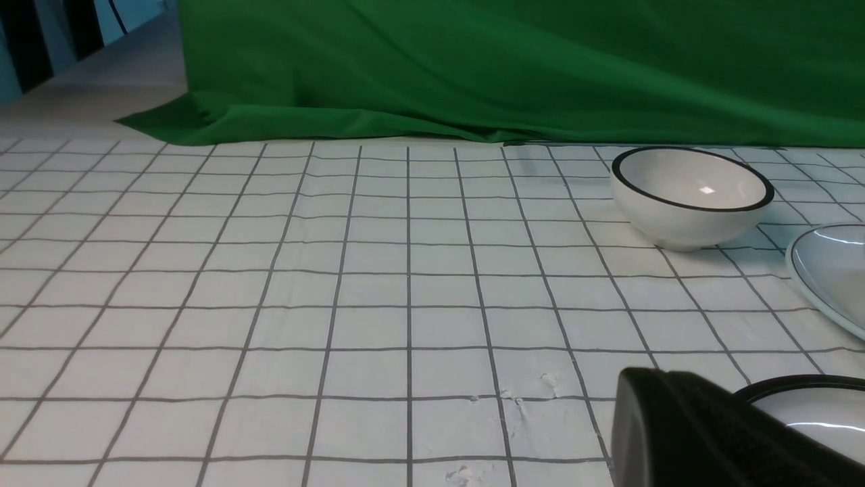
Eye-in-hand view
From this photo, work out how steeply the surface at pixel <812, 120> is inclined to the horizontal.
approximately 62°

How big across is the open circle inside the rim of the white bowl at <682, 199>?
approximately 10.4 cm

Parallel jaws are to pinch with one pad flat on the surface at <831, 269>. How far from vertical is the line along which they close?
approximately 13°

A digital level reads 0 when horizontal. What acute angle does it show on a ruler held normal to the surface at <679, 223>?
approximately 25°

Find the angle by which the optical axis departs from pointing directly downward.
approximately 59°

